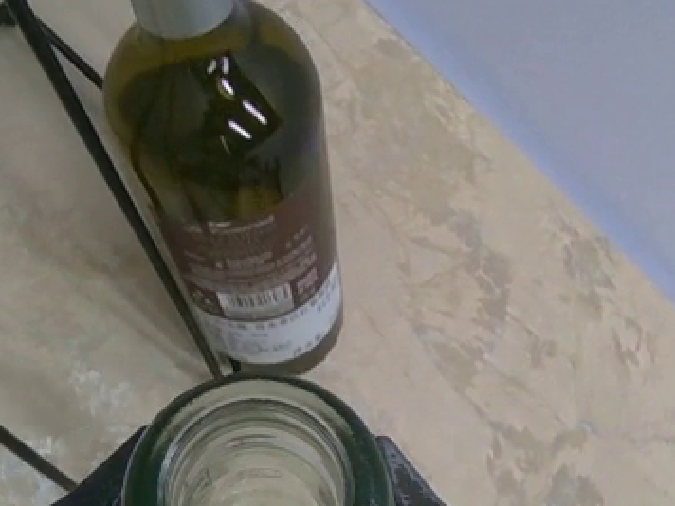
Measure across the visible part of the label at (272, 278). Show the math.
Physical size ≈ 6.2 cm
Edge pixels: (190, 305), (333, 260)
Size in the image = √((333 − 190)² + (305 − 260)²) = 150 px
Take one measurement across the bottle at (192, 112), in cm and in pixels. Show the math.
Physical size ≈ 6.9 cm
Edge pixels: (108, 121), (321, 99)
Size in the image = √((321 − 108)² + (121 − 99)²) = 214 px
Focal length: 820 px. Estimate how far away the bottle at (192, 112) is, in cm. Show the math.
Distance from the camera = focal length × physical size / size in the image = 820 × 6.9 / 214 = 26.4 cm
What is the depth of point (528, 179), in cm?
58.5
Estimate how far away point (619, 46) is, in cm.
47.8
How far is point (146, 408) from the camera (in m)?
0.417
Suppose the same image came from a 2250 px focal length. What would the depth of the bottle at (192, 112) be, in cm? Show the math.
Distance from the camera = focal length × physical size / size in the image = 2250 × 6.9 / 214 = 72.5 cm
